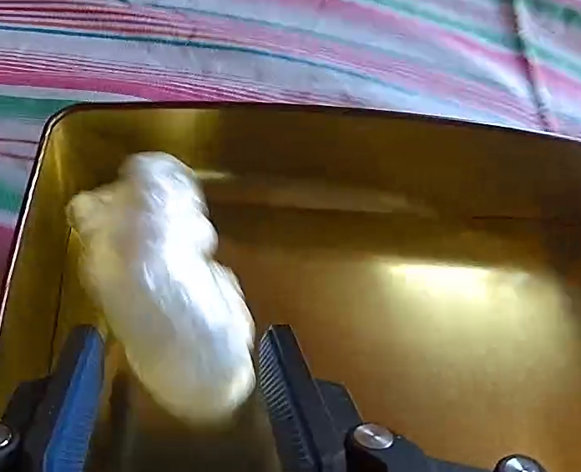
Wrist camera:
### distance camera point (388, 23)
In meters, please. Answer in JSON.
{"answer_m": 0.271}

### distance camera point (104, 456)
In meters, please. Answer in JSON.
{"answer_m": 0.136}

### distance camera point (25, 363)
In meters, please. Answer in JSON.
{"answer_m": 0.113}

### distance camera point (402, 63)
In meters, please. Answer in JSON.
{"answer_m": 0.257}

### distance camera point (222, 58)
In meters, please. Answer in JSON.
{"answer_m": 0.228}

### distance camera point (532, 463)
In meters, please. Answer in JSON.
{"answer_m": 0.077}

